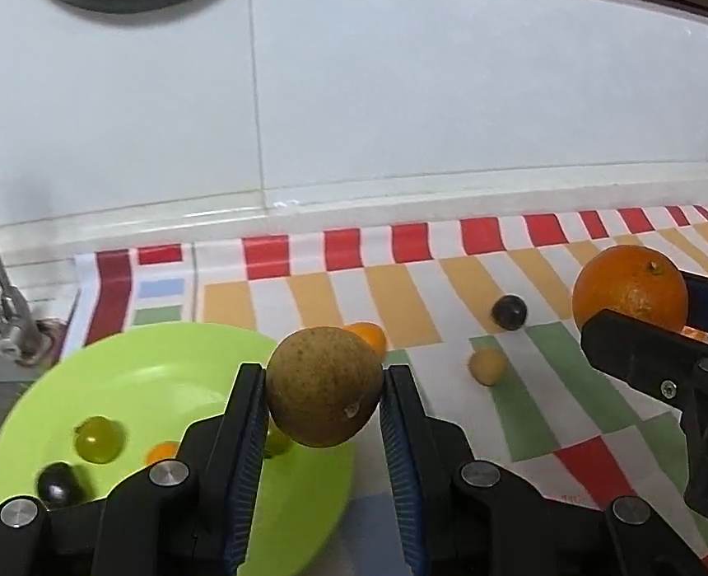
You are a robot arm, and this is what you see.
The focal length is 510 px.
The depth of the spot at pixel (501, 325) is 38 centimeters.
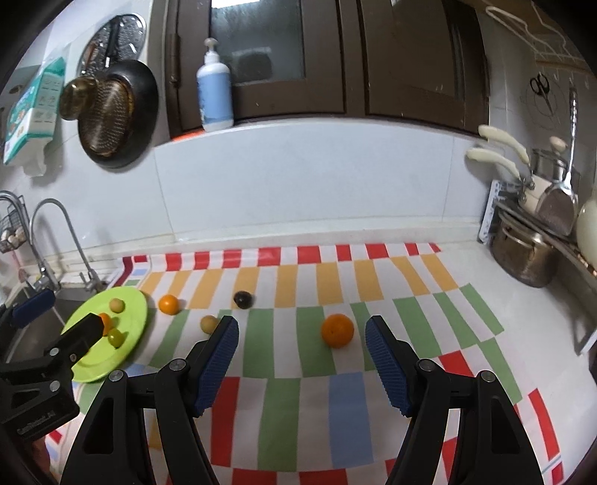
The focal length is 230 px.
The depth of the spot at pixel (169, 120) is 36 centimeters.
